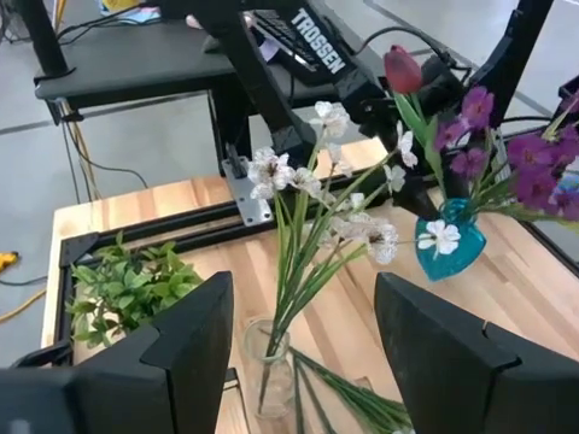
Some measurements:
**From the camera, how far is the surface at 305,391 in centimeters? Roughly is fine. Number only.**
48

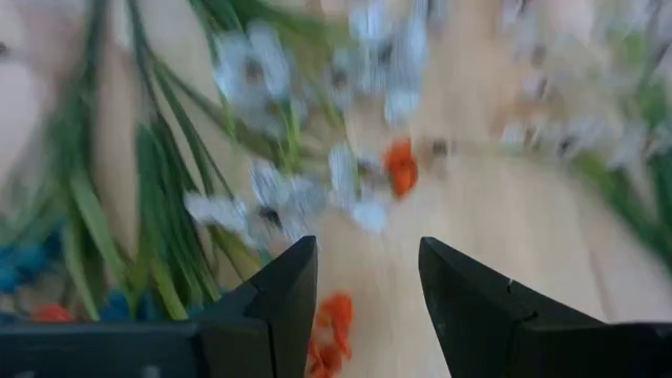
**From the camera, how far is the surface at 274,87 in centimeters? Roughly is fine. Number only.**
17

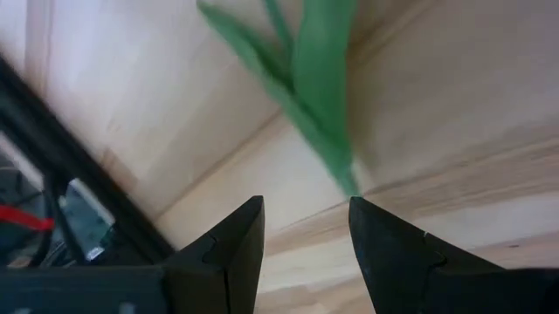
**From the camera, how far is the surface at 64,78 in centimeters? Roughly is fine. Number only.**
21

